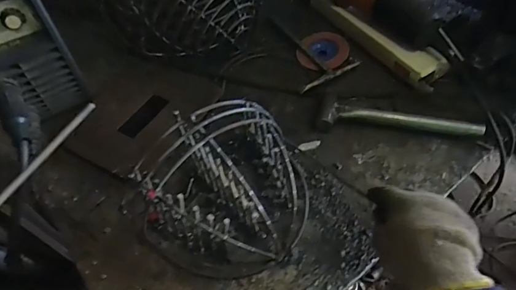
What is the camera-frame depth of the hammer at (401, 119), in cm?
57.0
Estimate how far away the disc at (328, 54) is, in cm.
69.2
